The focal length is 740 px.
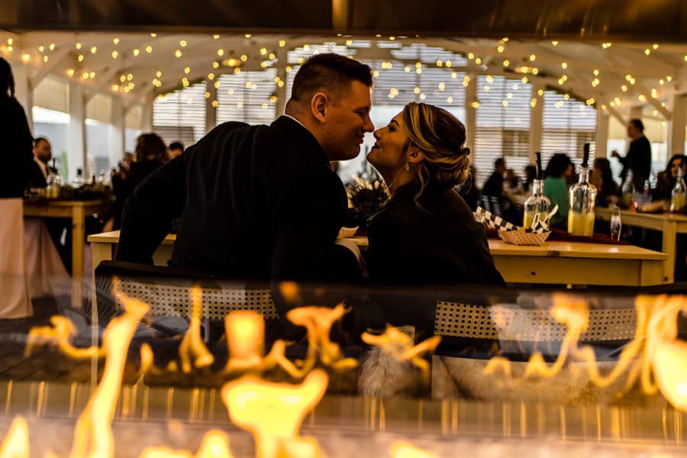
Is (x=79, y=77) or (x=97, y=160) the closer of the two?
(x=79, y=77)

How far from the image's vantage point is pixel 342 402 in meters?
0.99

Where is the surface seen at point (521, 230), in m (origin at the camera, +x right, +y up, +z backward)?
(0.71, 0.00, -2.94)

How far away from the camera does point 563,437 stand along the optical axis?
3.14 feet

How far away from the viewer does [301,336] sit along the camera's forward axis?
1048 millimetres

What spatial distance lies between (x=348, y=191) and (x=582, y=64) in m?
10.2

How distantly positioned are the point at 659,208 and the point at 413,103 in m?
3.87

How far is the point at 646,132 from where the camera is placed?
60.1 ft

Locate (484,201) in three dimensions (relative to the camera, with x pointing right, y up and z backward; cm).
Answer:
(142, 27, -749)

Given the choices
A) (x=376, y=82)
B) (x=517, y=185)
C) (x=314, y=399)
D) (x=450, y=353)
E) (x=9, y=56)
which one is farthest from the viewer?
(x=376, y=82)

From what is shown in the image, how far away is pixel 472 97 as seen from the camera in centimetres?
1719

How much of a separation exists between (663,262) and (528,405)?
83.7 inches

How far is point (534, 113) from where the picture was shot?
1739cm

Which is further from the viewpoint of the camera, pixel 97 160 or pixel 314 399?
pixel 97 160

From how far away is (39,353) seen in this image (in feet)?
3.63

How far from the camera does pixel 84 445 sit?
972 mm

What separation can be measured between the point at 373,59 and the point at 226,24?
15215 millimetres

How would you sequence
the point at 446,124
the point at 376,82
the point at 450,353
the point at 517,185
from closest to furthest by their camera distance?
the point at 450,353 → the point at 446,124 → the point at 517,185 → the point at 376,82

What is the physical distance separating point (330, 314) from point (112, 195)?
595 centimetres

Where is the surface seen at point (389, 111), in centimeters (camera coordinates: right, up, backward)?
(109, 278, -1745)

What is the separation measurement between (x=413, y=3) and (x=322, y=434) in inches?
25.2

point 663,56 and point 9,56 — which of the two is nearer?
point 9,56

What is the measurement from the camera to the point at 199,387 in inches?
40.9
